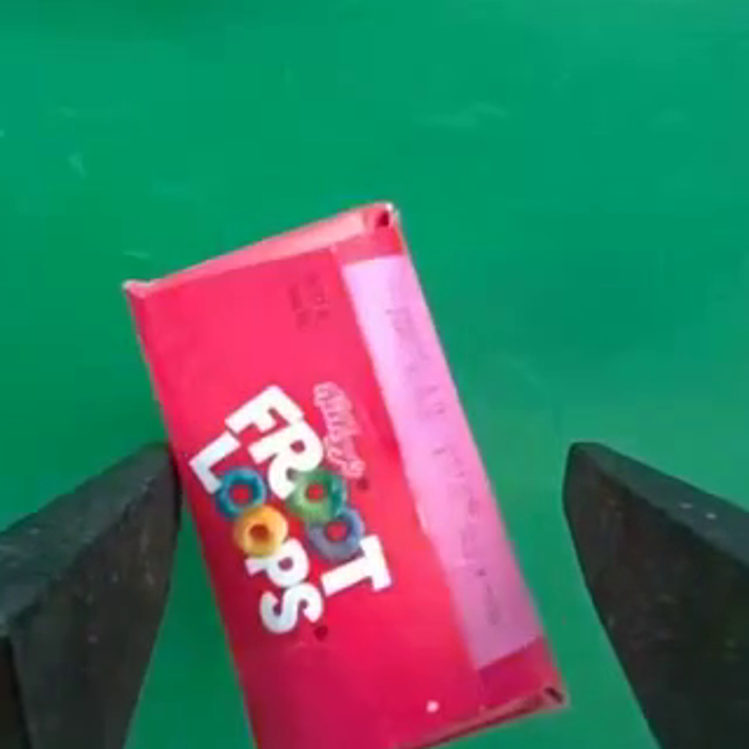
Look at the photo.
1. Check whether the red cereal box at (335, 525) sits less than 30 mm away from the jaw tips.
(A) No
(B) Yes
B
